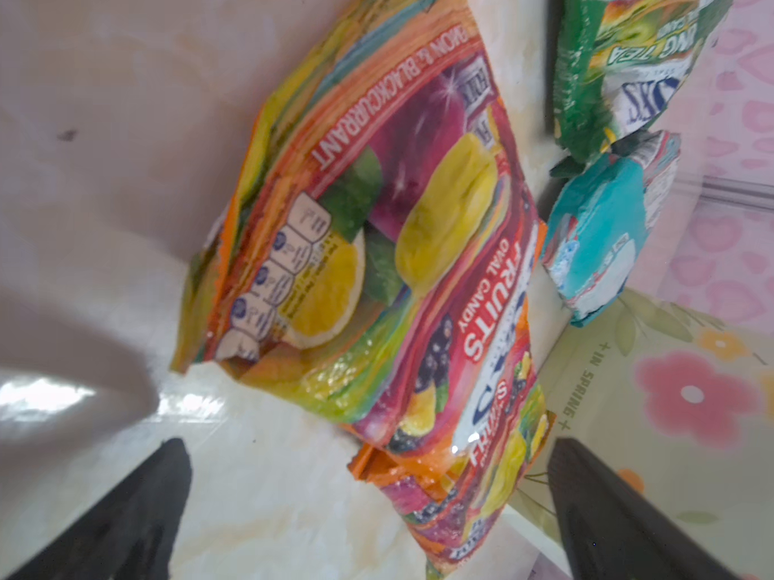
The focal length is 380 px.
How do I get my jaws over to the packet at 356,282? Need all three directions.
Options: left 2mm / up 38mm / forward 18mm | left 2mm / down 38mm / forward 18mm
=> left 2mm / up 38mm / forward 18mm
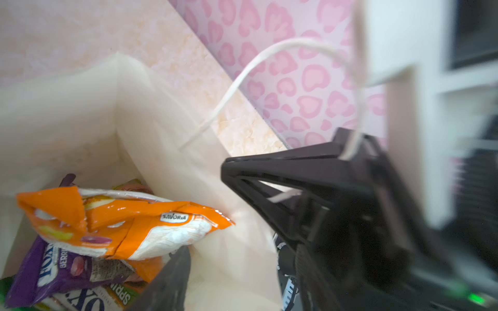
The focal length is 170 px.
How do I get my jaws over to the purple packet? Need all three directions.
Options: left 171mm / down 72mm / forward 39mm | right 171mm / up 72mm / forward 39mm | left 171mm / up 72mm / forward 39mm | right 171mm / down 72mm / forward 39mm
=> left 171mm / down 72mm / forward 39mm
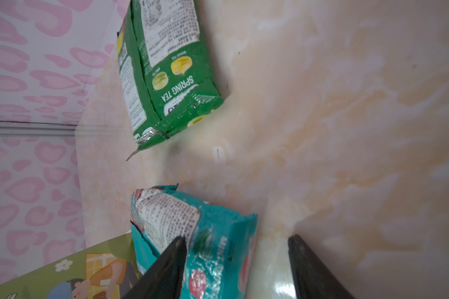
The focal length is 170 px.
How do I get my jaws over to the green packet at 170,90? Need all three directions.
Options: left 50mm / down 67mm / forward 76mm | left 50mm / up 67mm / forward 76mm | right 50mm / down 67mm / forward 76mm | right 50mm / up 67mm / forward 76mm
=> left 50mm / up 67mm / forward 76mm
